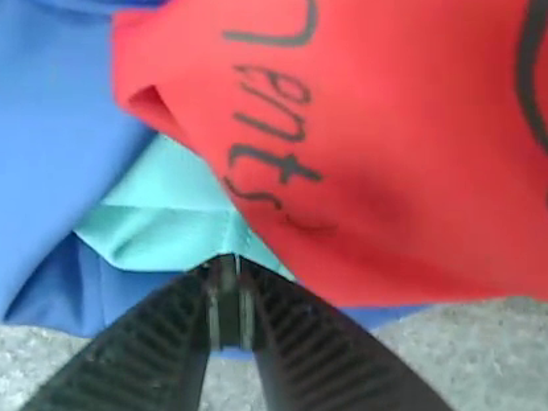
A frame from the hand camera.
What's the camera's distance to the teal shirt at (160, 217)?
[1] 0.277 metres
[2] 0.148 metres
2
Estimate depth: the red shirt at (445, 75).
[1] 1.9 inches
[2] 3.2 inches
2
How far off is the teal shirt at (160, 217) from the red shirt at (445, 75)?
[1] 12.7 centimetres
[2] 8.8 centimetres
2
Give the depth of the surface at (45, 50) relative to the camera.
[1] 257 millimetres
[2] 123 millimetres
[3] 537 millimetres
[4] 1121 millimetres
2
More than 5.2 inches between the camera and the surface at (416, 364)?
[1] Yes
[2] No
1
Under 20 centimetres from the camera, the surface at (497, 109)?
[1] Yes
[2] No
1
